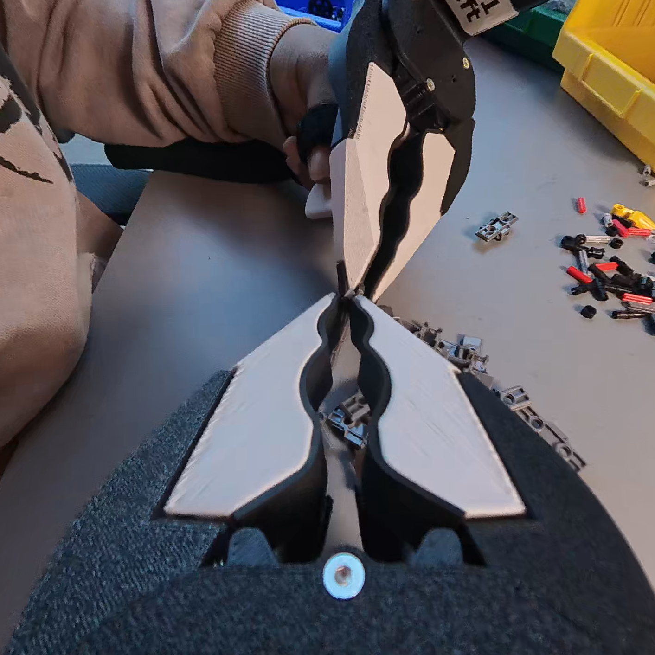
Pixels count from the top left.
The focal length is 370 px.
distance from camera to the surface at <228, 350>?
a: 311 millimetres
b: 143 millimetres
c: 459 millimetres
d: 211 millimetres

d: 211 millimetres

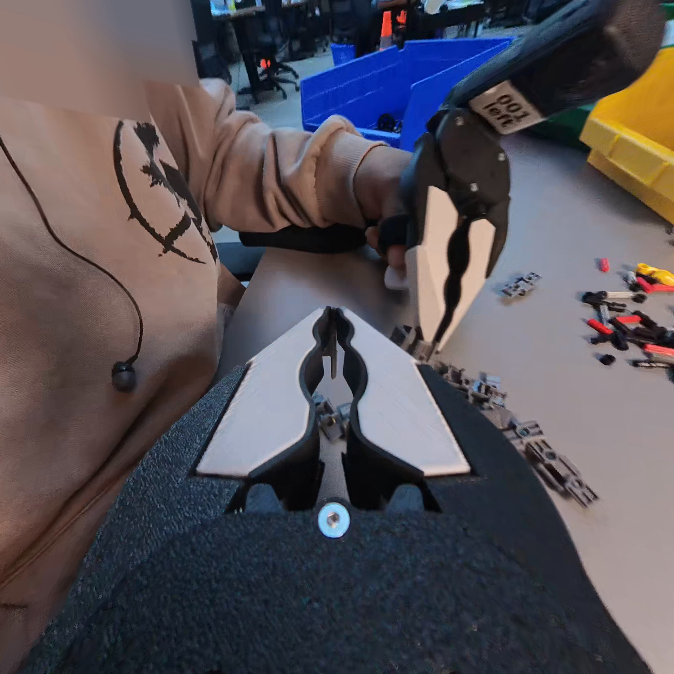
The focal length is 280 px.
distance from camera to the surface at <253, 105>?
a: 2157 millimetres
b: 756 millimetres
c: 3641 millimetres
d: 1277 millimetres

c: 3641 millimetres

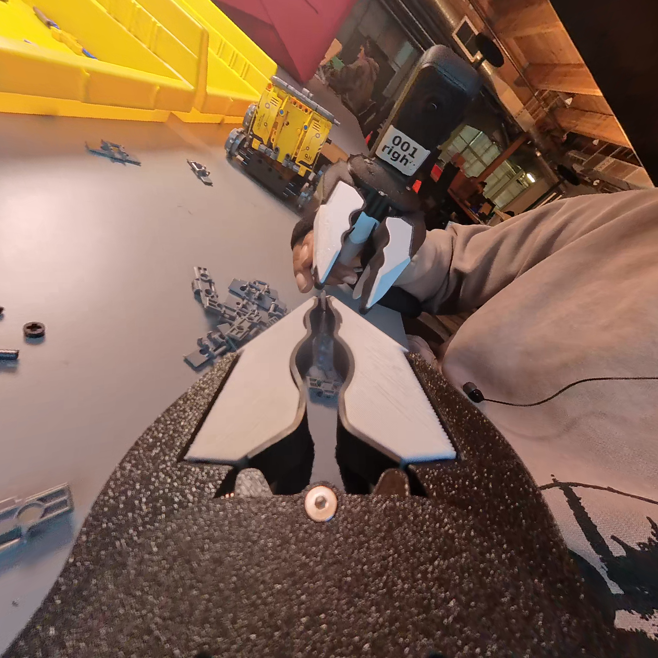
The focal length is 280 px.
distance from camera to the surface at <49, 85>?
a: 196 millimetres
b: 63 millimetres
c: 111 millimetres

a: 196 millimetres

